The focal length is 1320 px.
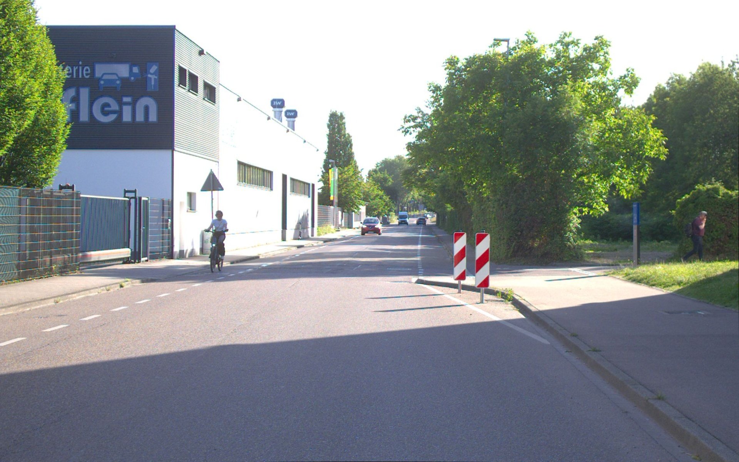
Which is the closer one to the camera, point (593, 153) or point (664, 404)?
point (664, 404)

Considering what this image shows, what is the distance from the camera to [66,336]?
17.2 meters

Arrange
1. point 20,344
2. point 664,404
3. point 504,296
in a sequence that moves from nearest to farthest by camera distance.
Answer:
point 664,404, point 20,344, point 504,296

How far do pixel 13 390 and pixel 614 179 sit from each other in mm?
38491

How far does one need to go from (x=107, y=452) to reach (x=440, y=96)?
141ft

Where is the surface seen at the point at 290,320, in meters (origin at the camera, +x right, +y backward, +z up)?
(-1.14, -19.60, -1.39)

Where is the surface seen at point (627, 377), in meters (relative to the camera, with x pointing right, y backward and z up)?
(2.46, -12.46, -1.41)

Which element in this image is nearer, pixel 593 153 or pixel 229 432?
pixel 229 432

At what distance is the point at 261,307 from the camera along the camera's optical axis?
2225 cm

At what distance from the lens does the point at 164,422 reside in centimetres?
988

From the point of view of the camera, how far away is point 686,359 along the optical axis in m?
14.0

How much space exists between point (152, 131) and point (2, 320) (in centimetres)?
2694

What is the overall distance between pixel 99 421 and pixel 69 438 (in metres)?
0.77

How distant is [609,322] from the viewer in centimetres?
1900

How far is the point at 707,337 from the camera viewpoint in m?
16.4

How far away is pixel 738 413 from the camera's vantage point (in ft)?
33.0

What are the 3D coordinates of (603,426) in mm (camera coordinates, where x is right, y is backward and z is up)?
(1806, -10083, -1521)

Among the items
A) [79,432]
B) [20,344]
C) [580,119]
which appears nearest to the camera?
[79,432]

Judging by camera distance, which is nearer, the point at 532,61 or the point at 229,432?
the point at 229,432

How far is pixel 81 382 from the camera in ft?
40.5

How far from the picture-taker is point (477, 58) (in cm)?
4989

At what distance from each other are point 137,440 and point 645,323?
11.2 m

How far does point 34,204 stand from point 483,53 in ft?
81.4
